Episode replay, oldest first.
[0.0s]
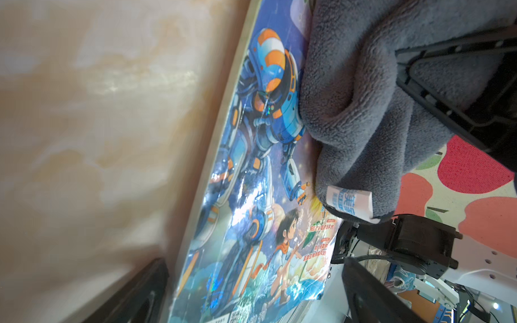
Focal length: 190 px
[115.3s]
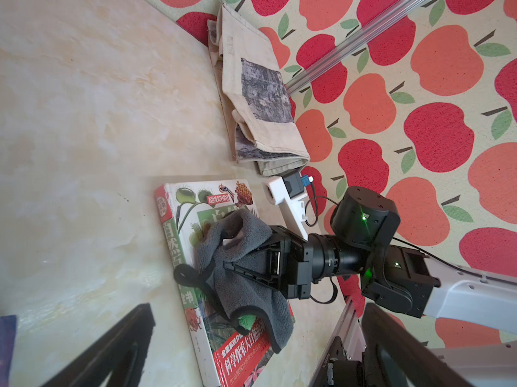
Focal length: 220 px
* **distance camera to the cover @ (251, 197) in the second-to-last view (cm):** 11.3
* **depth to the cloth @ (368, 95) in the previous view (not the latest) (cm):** 11.0
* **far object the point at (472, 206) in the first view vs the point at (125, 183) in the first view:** point at (472, 206) in the first view
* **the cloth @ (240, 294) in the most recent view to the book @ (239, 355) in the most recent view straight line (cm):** 8.3
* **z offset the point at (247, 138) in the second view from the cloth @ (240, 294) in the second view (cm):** 16.9
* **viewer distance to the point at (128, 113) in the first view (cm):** 7.1
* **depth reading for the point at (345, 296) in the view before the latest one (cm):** 56.0
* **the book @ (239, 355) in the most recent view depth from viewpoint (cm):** 26.5
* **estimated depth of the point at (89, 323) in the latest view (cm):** 18.7
